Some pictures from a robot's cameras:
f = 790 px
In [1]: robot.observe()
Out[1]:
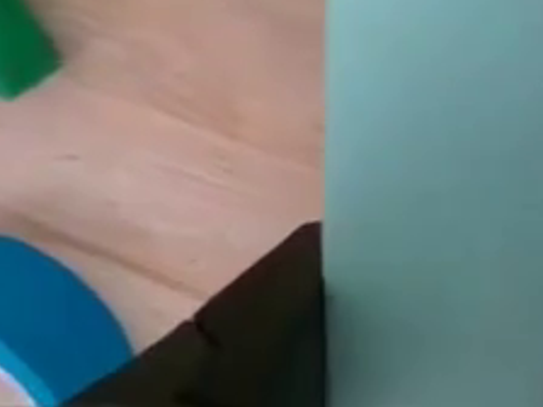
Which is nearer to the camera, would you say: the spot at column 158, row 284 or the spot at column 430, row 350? the spot at column 430, row 350
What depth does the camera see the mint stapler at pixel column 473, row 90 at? 7.0cm
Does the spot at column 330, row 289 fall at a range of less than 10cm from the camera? yes
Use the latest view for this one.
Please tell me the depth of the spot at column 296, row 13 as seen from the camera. 13.1cm
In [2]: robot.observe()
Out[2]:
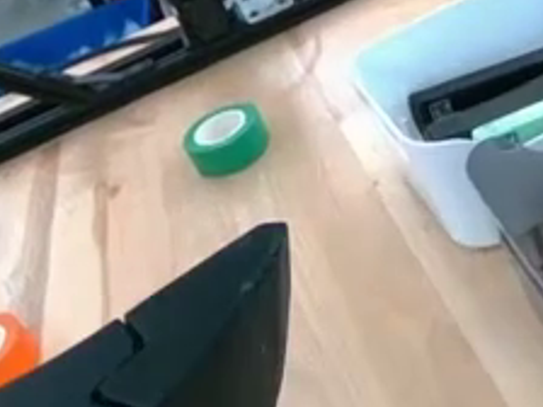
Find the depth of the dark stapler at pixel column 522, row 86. 46.8cm
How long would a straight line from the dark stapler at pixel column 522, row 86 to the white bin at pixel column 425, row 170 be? 11.4cm
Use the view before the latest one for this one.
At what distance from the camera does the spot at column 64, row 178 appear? 19.5cm
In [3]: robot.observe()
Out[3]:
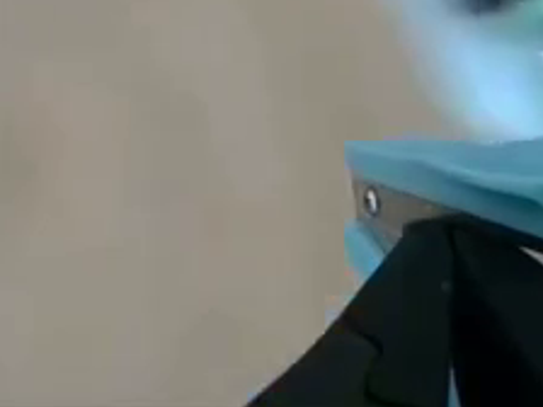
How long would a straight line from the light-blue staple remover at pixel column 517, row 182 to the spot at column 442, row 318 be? 3.2cm
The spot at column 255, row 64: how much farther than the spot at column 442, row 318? 25.3cm
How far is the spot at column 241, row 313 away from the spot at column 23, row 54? 15.0cm
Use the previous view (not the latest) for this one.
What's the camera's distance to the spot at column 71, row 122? 77.8cm
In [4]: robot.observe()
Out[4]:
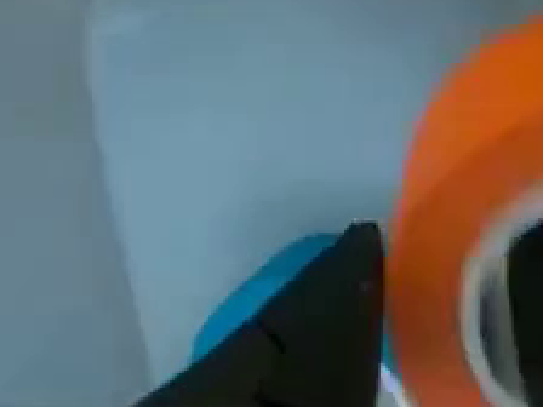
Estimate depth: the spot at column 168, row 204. 20.2cm
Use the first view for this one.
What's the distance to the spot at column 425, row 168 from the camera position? 7.5cm
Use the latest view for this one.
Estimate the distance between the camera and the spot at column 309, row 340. 7.2cm
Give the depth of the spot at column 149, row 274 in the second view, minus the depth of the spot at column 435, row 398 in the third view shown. 47.7cm
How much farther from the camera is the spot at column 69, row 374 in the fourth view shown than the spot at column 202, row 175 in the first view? 2.7cm
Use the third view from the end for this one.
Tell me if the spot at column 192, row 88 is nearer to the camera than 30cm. no
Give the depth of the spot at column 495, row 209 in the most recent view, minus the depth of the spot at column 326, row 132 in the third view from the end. -49.1cm
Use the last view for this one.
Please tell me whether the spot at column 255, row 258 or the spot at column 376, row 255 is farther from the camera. the spot at column 255, row 258
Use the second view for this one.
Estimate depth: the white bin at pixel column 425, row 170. 40.3cm
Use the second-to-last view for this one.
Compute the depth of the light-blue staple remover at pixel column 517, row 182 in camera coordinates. 10.0cm
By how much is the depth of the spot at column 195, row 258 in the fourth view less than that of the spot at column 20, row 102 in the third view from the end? 63.6cm
